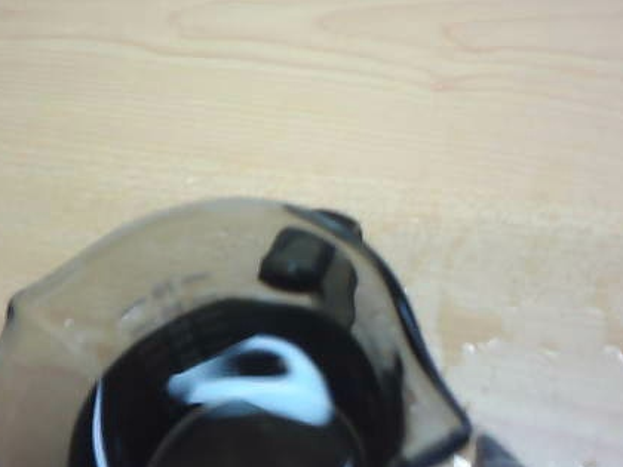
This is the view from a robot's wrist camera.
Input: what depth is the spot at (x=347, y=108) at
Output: 21.9 cm
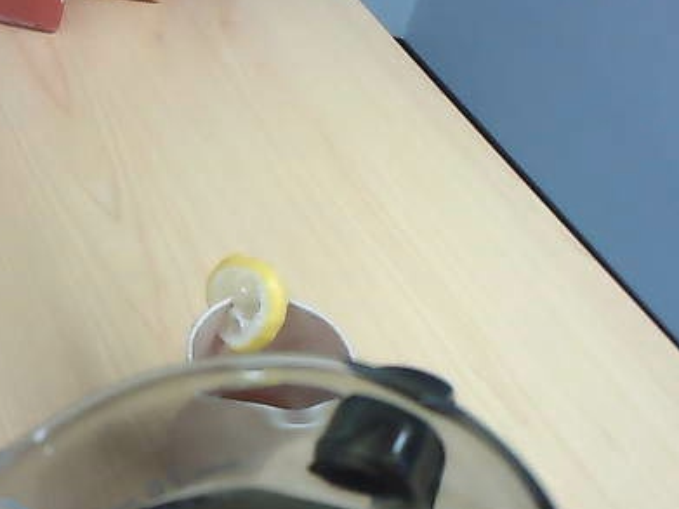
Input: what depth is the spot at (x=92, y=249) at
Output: 48.5 cm
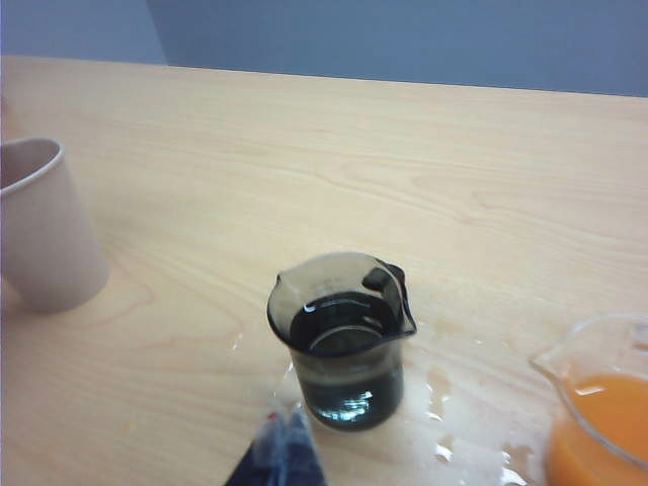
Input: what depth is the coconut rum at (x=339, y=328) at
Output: 21.9 cm
